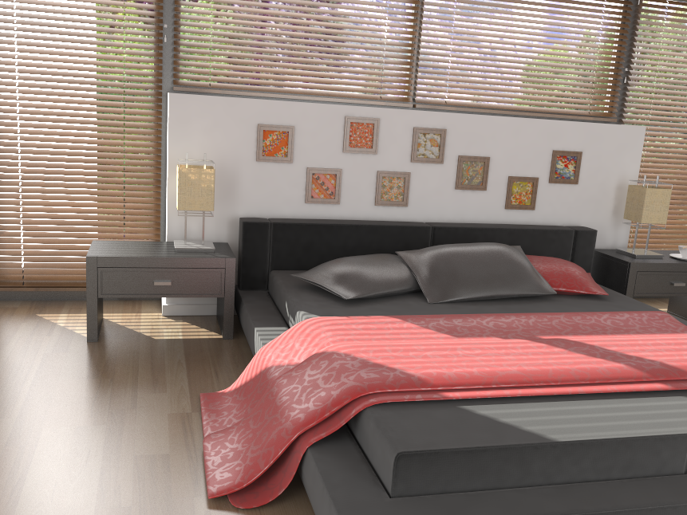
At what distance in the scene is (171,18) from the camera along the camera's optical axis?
3.89 meters

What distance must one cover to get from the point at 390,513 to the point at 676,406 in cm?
109

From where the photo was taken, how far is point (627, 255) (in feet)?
14.2

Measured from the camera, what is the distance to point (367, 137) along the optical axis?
400 cm

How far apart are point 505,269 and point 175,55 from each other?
2127 mm

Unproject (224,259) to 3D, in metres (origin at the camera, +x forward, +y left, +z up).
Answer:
(3.49, 0.59, -0.01)

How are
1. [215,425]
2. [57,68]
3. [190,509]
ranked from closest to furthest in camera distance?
1. [190,509]
2. [215,425]
3. [57,68]

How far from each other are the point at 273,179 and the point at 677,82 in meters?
2.84

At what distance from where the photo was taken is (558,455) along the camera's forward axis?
1961 mm

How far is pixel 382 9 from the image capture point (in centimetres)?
416

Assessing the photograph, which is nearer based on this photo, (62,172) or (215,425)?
(215,425)

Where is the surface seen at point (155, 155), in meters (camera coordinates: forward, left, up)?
(4.01, 1.06, 0.58)

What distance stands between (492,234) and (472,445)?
2.36 meters

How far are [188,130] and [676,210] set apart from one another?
3448 millimetres

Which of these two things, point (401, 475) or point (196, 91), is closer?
point (401, 475)

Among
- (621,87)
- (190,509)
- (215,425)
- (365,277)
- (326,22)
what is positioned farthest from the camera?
(621,87)

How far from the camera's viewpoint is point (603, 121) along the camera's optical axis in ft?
15.4

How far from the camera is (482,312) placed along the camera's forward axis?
10.7 feet

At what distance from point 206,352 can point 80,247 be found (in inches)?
45.7

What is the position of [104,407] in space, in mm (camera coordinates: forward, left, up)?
(2698, 913, -575)

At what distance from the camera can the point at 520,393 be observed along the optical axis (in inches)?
88.4

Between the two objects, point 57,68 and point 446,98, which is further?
point 446,98

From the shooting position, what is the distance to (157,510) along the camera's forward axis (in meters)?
2.04
